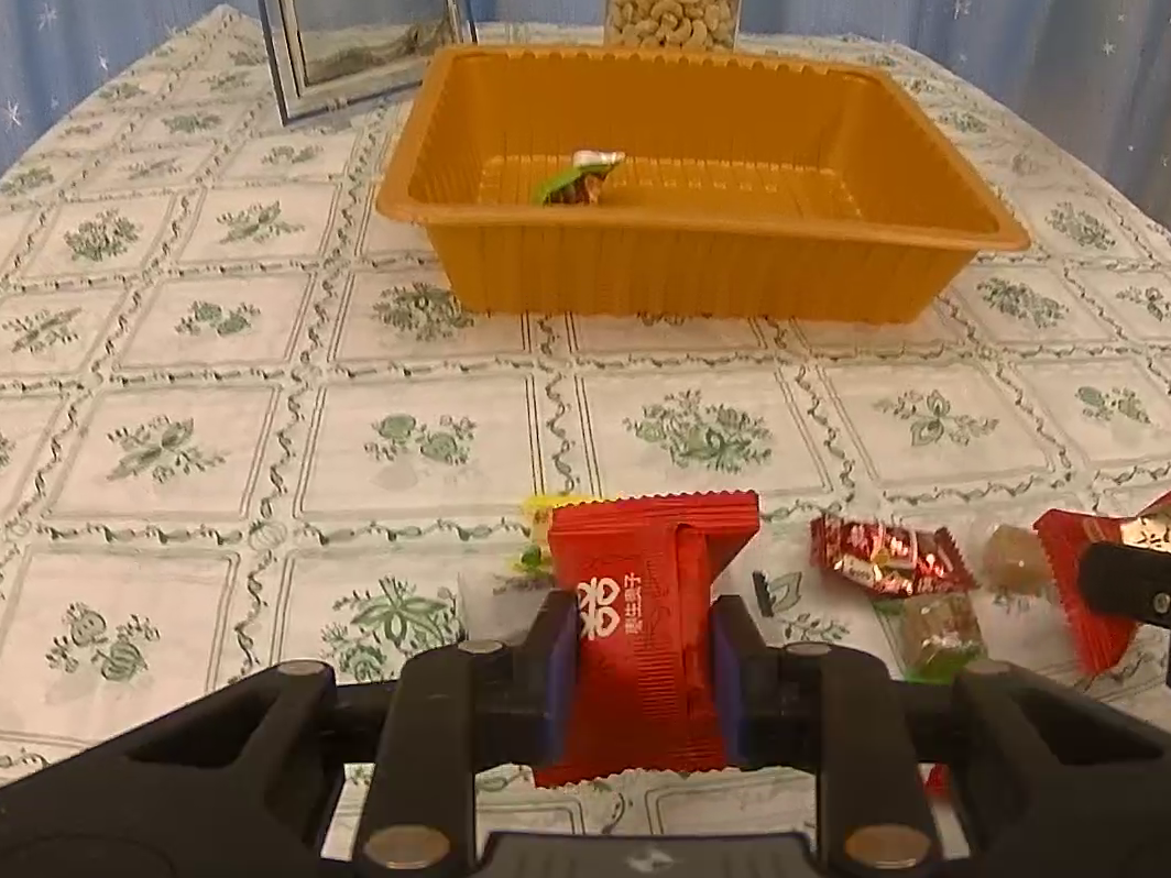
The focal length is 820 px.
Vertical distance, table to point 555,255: 3 cm
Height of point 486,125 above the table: 2 cm
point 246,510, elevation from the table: 0 cm
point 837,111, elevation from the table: 4 cm
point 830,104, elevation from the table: 4 cm
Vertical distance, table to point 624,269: 3 cm
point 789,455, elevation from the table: 0 cm
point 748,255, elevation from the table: 4 cm
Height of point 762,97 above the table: 4 cm
